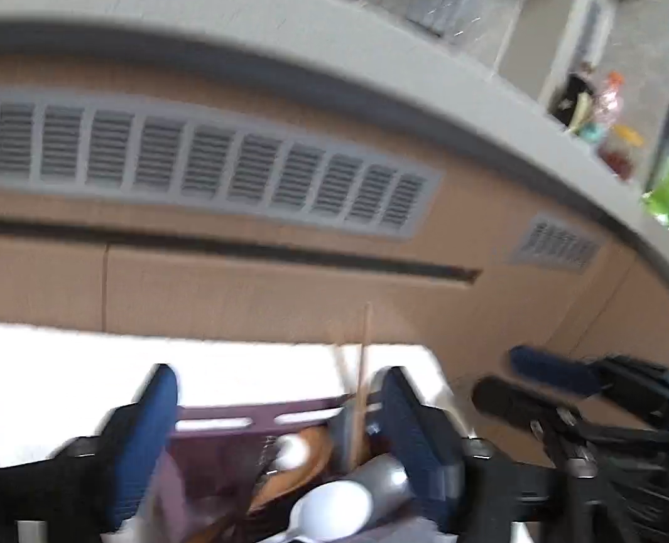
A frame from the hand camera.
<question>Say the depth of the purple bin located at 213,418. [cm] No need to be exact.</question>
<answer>20 centimeters</answer>
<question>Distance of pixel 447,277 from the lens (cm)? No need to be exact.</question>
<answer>48 centimeters</answer>
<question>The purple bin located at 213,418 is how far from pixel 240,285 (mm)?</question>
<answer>174 millimeters</answer>
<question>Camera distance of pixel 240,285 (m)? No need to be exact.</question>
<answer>0.35 meters</answer>
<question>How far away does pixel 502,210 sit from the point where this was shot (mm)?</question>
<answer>433 millimeters</answer>
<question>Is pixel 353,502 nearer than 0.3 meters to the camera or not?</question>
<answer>Yes</answer>
